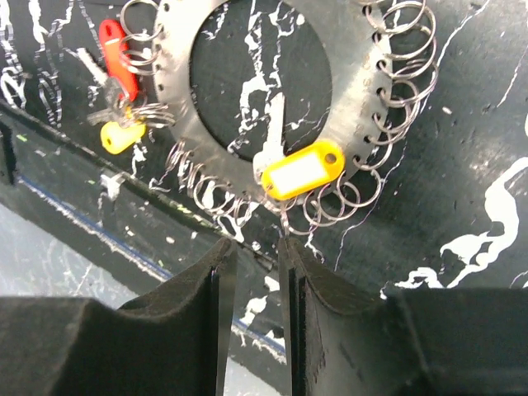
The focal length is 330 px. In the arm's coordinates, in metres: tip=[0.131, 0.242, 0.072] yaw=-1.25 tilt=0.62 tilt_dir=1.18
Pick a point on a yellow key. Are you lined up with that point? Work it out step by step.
Yellow key: at (116, 138)
Spot straight below the gripper: (285, 197)
Error right in the picture: about -0.136 m
Error up in the picture: about 0.013 m
Picture right, in the arm's axes = (cos(yaw), sin(yaw)) = (cos(-1.25), sin(-1.25)) = (0.315, -0.949)
Picture up, in the arm's axes = (-sin(yaw), cos(yaw)) = (0.949, 0.315)
Move = error right * picture right + error up * picture up = -0.136 * (0.315, -0.949) + 0.013 * (0.949, 0.315) = (-0.031, 0.133) m
New position = tip + move = (0.131, 0.242) + (-0.031, 0.133) = (0.100, 0.375) m
Distance to move = sqrt((-0.031)^2 + 0.133^2) = 0.137 m
Lined up (within 0.02 m)? 0.137 >= 0.02, so no
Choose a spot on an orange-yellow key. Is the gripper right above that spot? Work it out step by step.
Orange-yellow key: at (316, 165)
Spot straight below the gripper: (285, 197)
Error right in the picture: about 0.016 m
Error up in the picture: about 0.022 m
Picture right, in the arm's axes = (cos(yaw), sin(yaw)) = (cos(-1.25), sin(-1.25)) = (0.315, -0.949)
Picture up, in the arm's axes = (-sin(yaw), cos(yaw)) = (0.949, 0.315)
Move = error right * picture right + error up * picture up = 0.016 * (0.315, -0.949) + 0.022 * (0.949, 0.315) = (0.026, -0.008) m
New position = tip + move = (0.131, 0.242) + (0.026, -0.008) = (0.157, 0.234) m
Distance to move = sqrt(0.026^2 + (-0.008)^2) = 0.027 m
Lined up (within 0.02 m)? 0.027 >= 0.02, so no
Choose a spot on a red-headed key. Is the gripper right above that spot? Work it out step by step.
Red-headed key: at (110, 30)
Spot straight below the gripper: (285, 197)
Error right in the picture: about -0.126 m
Error up in the picture: about 0.083 m
Picture right, in the arm's axes = (cos(yaw), sin(yaw)) = (cos(-1.25), sin(-1.25)) = (0.315, -0.949)
Picture up, in the arm's axes = (-sin(yaw), cos(yaw)) = (0.949, 0.315)
Move = error right * picture right + error up * picture up = -0.126 * (0.315, -0.949) + 0.083 * (0.949, 0.315) = (0.039, 0.146) m
New position = tip + move = (0.131, 0.242) + (0.039, 0.146) = (0.170, 0.388) m
Distance to move = sqrt(0.039^2 + 0.146^2) = 0.151 m
Lined up (within 0.02 m)? 0.151 >= 0.02, so no
